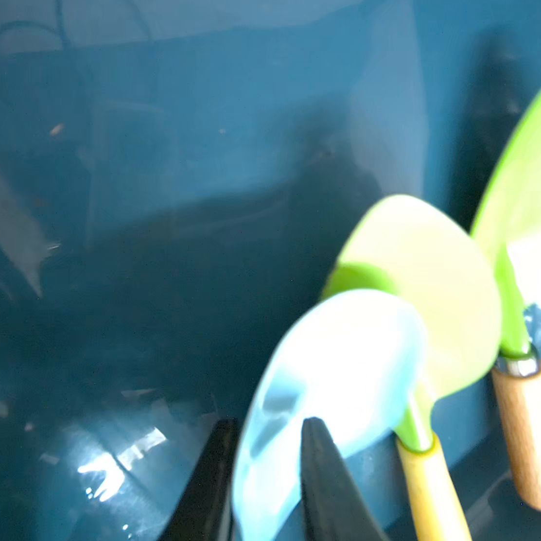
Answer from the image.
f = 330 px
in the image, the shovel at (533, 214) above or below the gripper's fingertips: above
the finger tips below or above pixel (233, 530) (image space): above
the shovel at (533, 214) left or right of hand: right
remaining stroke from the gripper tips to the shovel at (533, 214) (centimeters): 6.3
